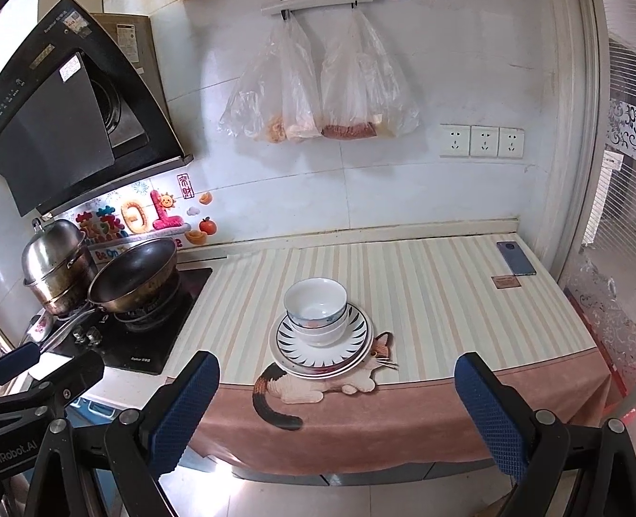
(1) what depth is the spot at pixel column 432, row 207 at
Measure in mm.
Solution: 784 mm
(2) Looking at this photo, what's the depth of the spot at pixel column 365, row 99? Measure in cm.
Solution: 55.2 cm
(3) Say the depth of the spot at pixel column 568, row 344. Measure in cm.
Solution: 42.8 cm
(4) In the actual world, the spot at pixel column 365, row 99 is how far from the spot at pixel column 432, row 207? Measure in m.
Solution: 0.379 m
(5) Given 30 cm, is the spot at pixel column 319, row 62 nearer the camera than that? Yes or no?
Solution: no
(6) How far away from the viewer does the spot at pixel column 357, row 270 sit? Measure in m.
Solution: 0.753 m
